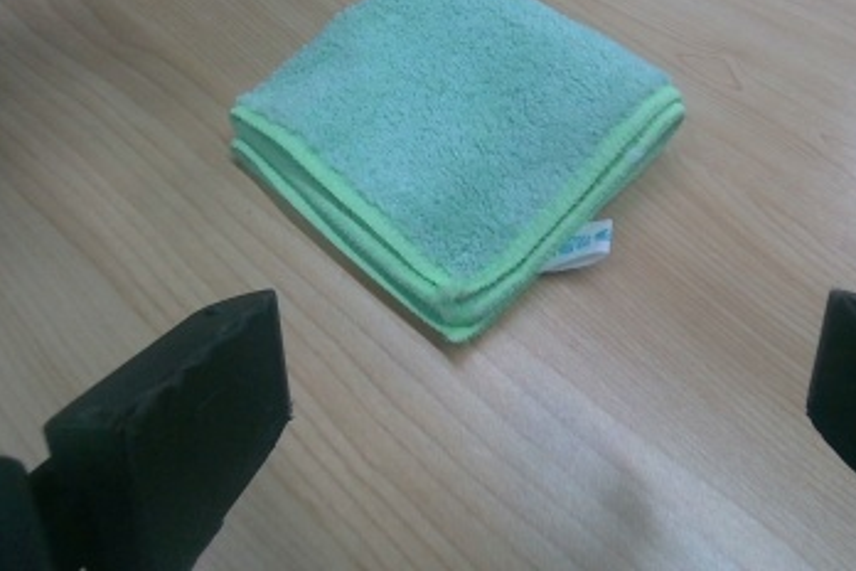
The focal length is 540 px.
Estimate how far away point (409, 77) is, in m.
0.194
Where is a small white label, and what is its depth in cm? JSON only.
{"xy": [589, 247], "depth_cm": 17.7}
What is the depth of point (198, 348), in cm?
6.7
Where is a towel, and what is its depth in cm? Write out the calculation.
Location: (451, 129)
Endpoints: (333, 243), (559, 13)
Size in pixels = √((559 − 333)² + (243 − 13)²) = 322 px
Real size ≈ 11.8 cm
Depth = focal length × real size / size in pixels = 540 × 11.8 / 322 = 19.8 cm
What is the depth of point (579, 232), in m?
0.182
